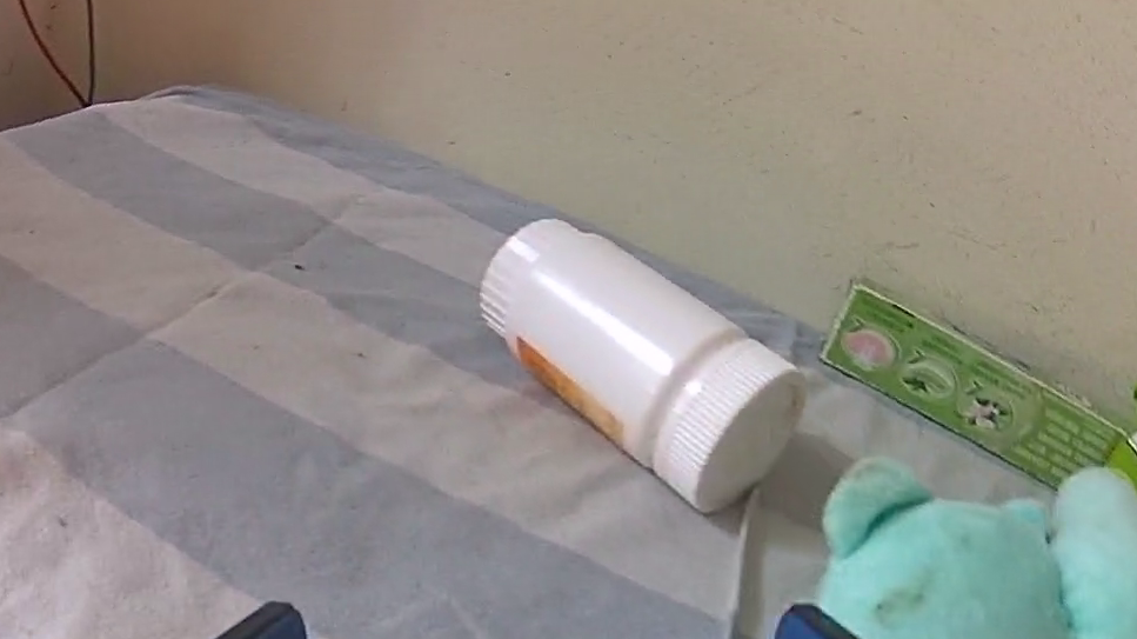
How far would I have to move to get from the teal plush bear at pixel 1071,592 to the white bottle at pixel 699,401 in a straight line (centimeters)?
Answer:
Close to 10.5 cm.
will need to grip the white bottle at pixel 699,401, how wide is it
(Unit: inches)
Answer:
Probably around 1.8 in.
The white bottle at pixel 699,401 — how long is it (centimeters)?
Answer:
close to 10.4 cm
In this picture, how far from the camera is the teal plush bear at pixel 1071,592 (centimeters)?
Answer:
It's roughly 16.0 cm from the lens.
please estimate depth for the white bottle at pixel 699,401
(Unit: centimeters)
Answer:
About 22.3 cm.
